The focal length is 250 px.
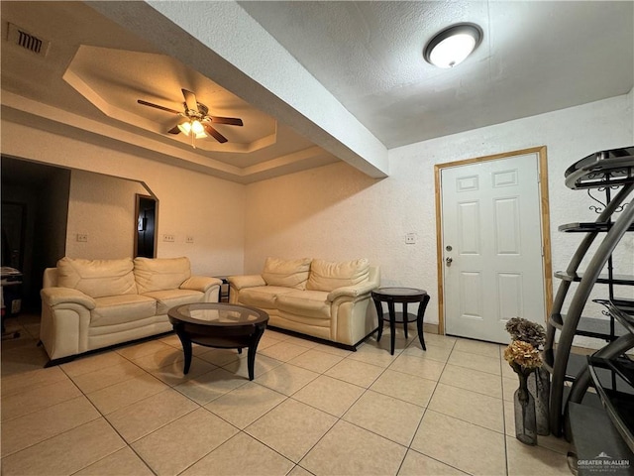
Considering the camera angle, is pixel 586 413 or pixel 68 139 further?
pixel 68 139

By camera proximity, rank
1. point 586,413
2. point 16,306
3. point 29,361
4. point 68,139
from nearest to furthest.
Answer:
point 586,413, point 29,361, point 68,139, point 16,306

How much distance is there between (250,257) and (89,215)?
2.59 metres

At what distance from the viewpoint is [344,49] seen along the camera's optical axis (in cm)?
176

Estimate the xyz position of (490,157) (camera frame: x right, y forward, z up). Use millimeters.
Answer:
(1941, 2773, 902)

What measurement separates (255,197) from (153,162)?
5.77ft

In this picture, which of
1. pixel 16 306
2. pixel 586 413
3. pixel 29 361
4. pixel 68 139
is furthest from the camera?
pixel 16 306

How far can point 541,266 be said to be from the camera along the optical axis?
2.50 meters

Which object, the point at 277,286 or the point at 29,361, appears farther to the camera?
the point at 277,286

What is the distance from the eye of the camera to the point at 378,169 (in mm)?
3104

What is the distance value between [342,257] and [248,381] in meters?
2.21

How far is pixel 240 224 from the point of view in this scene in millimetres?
5027

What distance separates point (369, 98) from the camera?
2.31 metres

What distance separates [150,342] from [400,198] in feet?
11.2

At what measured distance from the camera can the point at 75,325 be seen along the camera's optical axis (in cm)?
220

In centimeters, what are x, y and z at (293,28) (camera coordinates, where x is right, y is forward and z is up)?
(-15, 160, 135)

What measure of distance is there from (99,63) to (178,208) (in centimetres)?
220

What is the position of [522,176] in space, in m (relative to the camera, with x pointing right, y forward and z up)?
(2.17, 2.62, 0.65)

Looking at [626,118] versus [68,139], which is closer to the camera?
[626,118]

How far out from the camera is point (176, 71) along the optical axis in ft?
7.07

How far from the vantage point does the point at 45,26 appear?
1606mm

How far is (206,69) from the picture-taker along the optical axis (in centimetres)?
149

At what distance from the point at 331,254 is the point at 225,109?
2.37 metres
